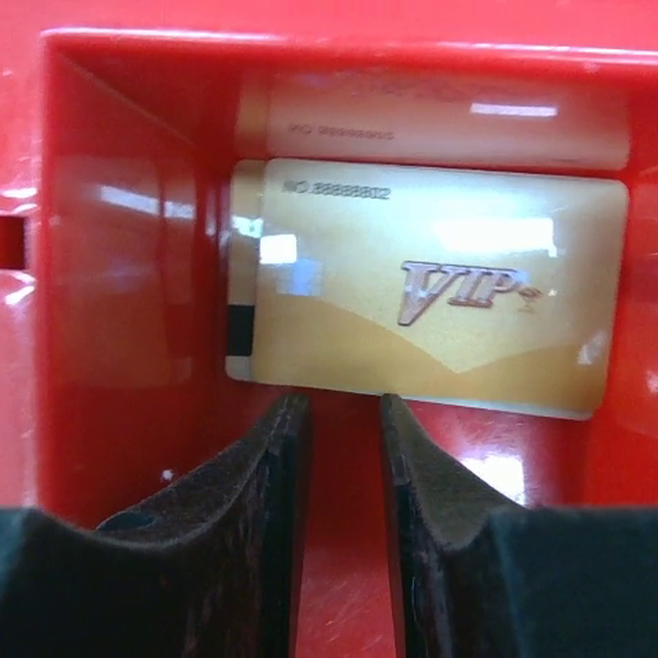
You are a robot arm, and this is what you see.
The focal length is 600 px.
[request] After a left-right mirror of this image, would the gold credit card at pixel 436,277 sit in the right or left half?
[A] right [B] left
[reply] [B]
[request] Turned upside down by a half turn, would the image show the gold credit card at pixel 436,277 in its right half?
[A] no [B] yes
[reply] [A]
